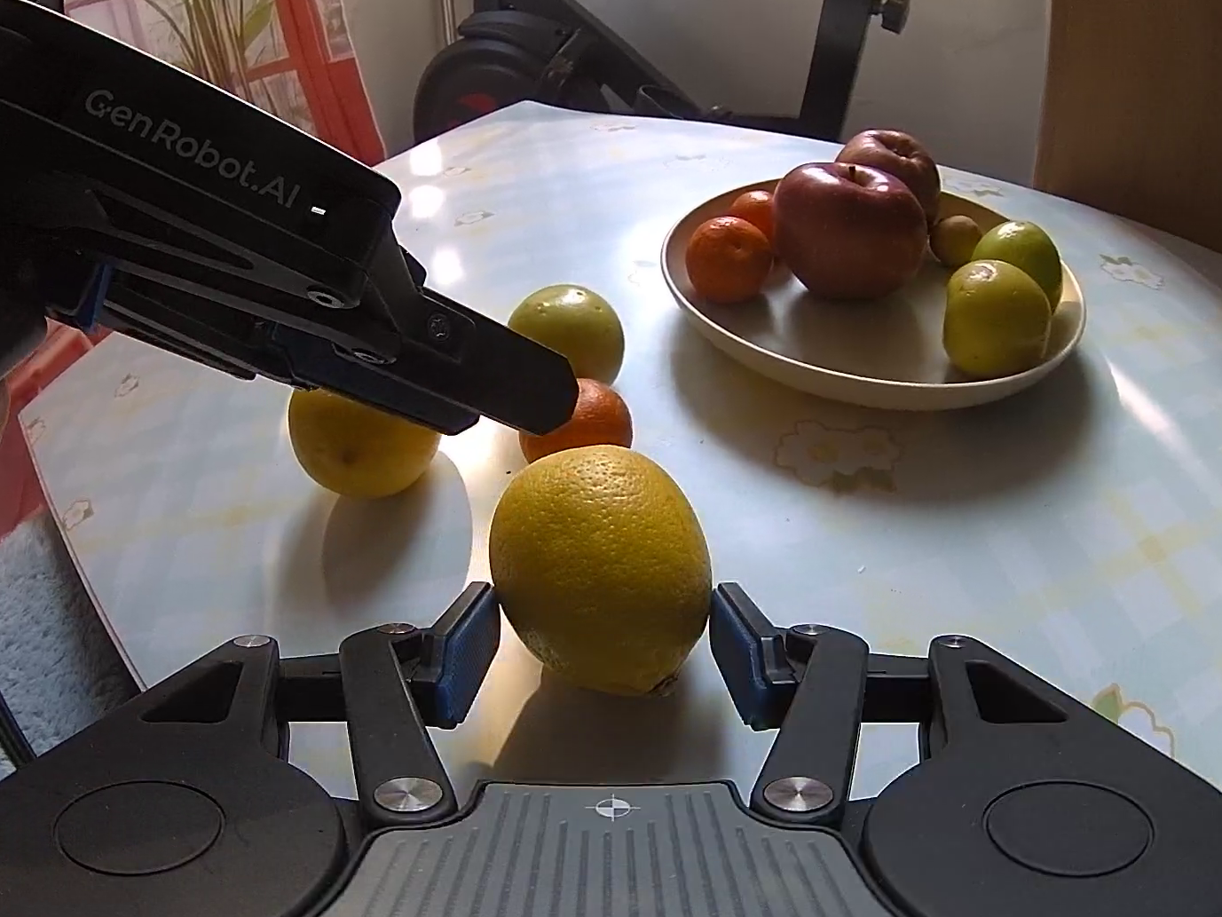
camera range to the big lemon located at (598, 555) ... 115 mm
the big lemon located at (598, 555) est. width ... 42 mm
estimated depth of the red apple located at (849, 231) ... 243 mm
